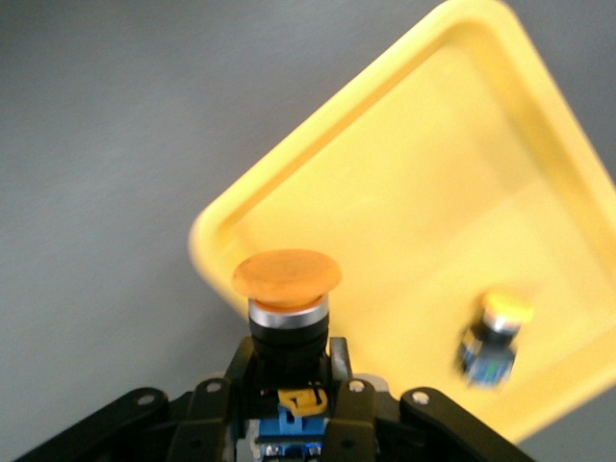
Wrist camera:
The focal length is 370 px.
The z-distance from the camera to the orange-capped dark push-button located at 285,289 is 0.122 m.
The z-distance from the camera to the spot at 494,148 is 0.275 m.
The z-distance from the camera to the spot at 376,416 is 0.107 m.
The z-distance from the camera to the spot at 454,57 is 0.254 m.
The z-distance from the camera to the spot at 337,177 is 0.278 m.
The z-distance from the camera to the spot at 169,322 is 0.317 m.
